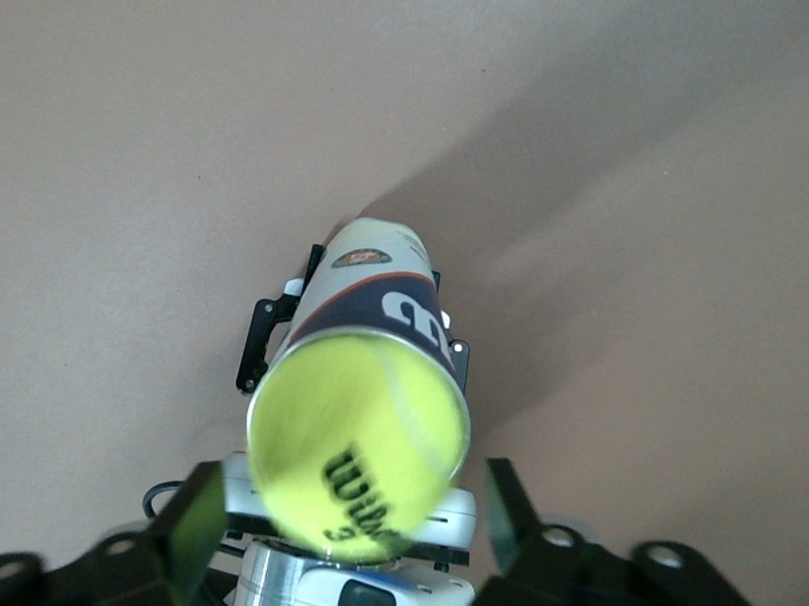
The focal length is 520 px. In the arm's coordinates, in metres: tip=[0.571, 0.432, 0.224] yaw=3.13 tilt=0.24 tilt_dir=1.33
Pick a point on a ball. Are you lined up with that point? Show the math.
Ball: at (360, 445)
Going straight down, the gripper lands at: (355, 475)
Error right in the image ≈ 0.005 m
Error up in the image ≈ 0.028 m
Image right, in the arm's axes = (cos(yaw), sin(yaw)) = (cos(3.13), sin(3.13)) = (-1.000, 0.012)
Image up, in the arm's axes = (-sin(yaw), cos(yaw)) = (-0.012, -1.000)
Move = error right * image right + error up * image up = 0.005 * (-1.000, 0.012) + 0.028 * (-0.012, -1.000) = (-0.005, -0.028) m
New position = tip + move = (0.571, 0.432) + (-0.005, -0.028) = (0.566, 0.404) m
Length of the move = sqrt((-0.005)^2 + (-0.028)^2) = 0.028 m
Lined up (within 0.02 m)? 0.028 >= 0.02, so no
